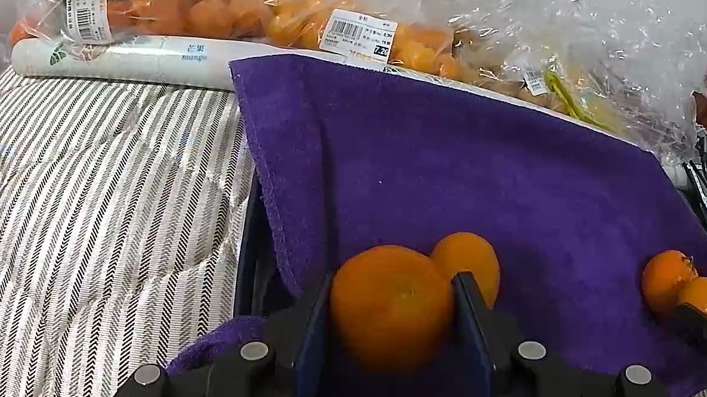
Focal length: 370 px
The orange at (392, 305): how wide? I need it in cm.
3.6 cm
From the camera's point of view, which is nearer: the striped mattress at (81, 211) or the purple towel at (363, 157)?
the striped mattress
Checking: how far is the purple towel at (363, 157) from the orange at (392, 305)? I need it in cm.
11.8 cm
